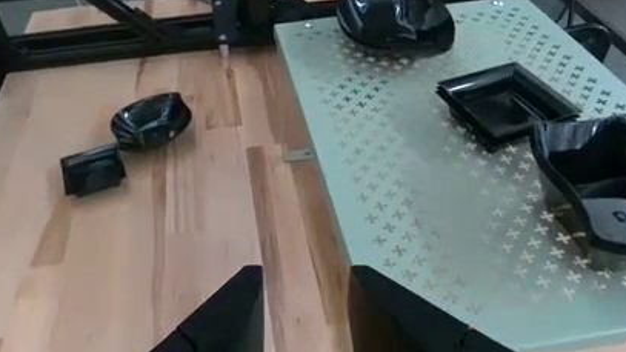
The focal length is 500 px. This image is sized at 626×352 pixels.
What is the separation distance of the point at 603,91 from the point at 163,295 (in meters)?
0.371

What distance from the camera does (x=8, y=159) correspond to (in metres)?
0.536

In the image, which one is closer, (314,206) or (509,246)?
(509,246)

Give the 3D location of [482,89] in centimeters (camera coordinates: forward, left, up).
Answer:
(34.0, -11.0, 5.6)

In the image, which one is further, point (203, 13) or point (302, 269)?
point (203, 13)

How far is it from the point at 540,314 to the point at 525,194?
0.264ft

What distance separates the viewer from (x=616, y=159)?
290 mm

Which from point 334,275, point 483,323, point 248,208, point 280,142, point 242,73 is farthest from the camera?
point 242,73

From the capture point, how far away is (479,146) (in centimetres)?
32.8

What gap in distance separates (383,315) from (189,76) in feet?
2.060

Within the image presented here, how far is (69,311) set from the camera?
1.308ft

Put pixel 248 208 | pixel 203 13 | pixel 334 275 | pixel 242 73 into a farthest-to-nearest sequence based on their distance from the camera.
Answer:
pixel 203 13, pixel 242 73, pixel 248 208, pixel 334 275

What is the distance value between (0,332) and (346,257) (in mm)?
312

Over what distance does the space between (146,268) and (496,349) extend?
16.13 inches

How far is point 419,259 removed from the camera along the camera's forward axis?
0.860 ft

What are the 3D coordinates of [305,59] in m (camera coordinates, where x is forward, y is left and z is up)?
(0.399, 0.007, 0.092)

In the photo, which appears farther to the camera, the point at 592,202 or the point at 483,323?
the point at 592,202

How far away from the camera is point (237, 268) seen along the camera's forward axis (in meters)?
0.437

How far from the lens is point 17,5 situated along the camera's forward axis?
2.622 metres

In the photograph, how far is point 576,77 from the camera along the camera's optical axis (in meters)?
0.382

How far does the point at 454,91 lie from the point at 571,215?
0.113 meters

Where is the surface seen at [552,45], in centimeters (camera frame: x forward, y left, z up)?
(41.4, -18.7, 10.2)

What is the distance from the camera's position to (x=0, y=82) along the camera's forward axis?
2.133ft
